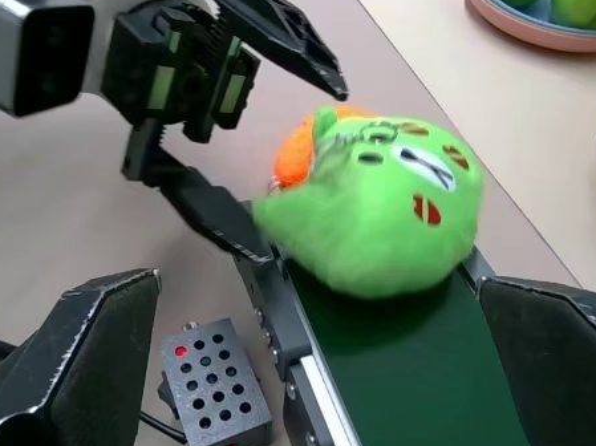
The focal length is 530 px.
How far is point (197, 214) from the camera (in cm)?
23.2
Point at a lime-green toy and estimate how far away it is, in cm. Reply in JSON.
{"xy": [378, 221], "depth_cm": 21.7}
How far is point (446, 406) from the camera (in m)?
0.214
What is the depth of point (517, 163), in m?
0.404
